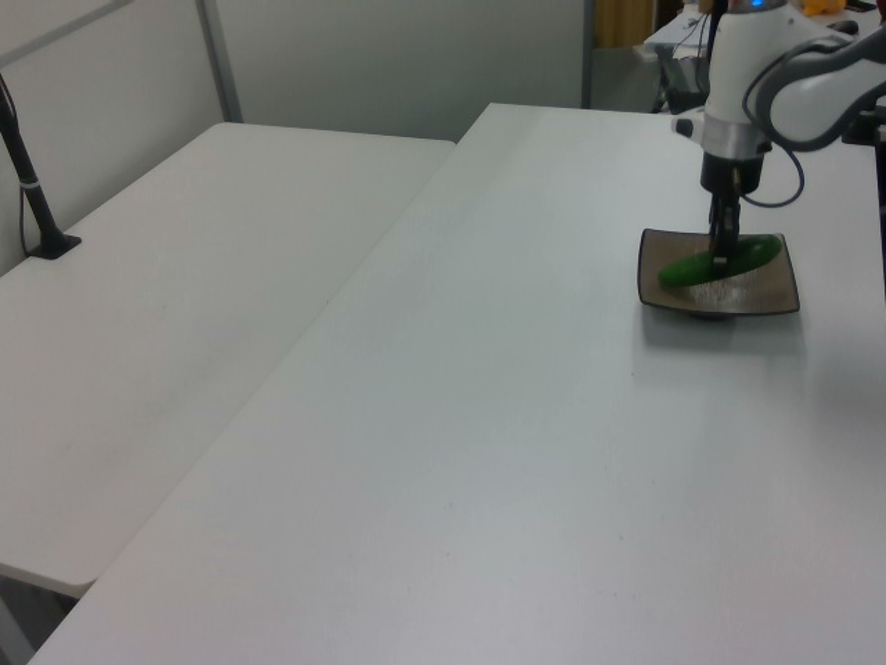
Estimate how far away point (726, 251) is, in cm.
113.3
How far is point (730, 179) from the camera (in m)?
1.087
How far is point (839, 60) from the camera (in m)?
0.883
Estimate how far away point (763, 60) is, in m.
0.987
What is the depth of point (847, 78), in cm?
88.0
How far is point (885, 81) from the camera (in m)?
0.869
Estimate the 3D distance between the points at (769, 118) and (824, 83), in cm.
6.6
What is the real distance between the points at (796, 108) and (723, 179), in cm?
18.8
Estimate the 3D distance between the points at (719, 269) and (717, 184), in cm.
13.0
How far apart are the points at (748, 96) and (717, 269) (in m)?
0.252
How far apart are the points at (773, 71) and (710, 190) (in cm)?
17.0
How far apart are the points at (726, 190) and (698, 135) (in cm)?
8.0
